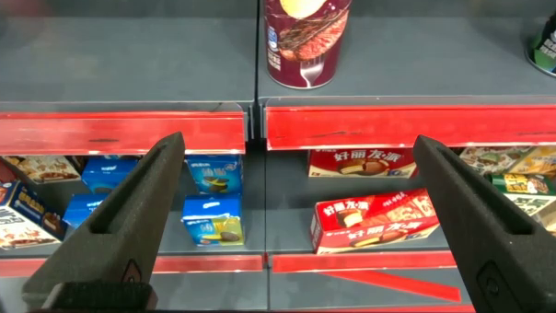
Point (86, 74) appears at a camera distance of 26.7 centimetres.
Point (518, 43) appears at a camera distance of 29.3 centimetres.
Point (469, 124) appears at a camera distance of 25.5 centimetres.
Point (355, 265) appears at a camera distance of 52.1 centimetres.
Point (443, 166) appears at a camera distance of 10.2 centimetres.
Point (439, 278) appears at a camera distance of 73.7 centimetres.
The straight-line distance between point (443, 166) and point (439, 278) is 78.0 centimetres.
